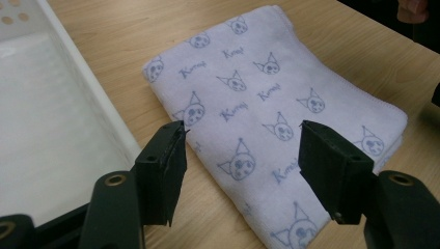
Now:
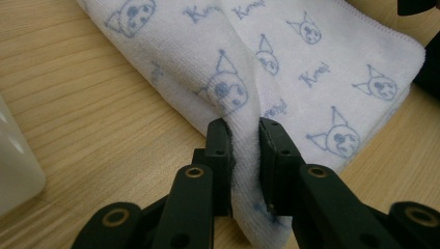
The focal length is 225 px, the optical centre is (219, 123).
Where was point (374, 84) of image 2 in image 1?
[366, 142]
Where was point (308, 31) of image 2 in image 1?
[314, 103]
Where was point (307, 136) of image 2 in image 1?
hidden
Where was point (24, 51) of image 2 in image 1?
[131, 132]
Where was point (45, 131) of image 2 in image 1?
hidden
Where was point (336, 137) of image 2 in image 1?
hidden
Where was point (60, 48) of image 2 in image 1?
[150, 128]
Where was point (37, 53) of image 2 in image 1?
[138, 133]
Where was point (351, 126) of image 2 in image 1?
hidden
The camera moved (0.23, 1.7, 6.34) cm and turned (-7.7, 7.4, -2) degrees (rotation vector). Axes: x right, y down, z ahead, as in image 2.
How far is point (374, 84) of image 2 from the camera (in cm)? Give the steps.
In image 1: (366, 142)
Lens distortion: small
Corrected for the turn = (366, 142) rotated by (7.7, -7.4, 2) degrees = (327, 116)
Disparity in x = 327 − 374 = -47 px
Pixels from centre = 327 − 219 = 108 px
Depth = (focal length × move right − pixels from centre × move ahead) / disparity = (225 × 0.23 − 108 × 6.34) / (-47) = (51.75 − 684.72) / (-47) = -632.97 / (-47) = 13.5 cm
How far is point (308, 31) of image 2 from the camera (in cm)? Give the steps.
In image 1: (314, 103)
Lens distortion: small
Corrected for the turn = (314, 103) rotated by (7.7, -7.4, 2) degrees = (284, 76)
Disparity in y = 76 − 31 = 45 px
Pixels from centre = 76 − 123 = -47 px
Depth = (focal length × move down − pixels from centre × move ahead) / disparity = (225 × 1.7 − (-47) × 6.34) / 45 = (382.5 − (-297.98)) / 45 = 680.48 / 45 = 15.1 cm
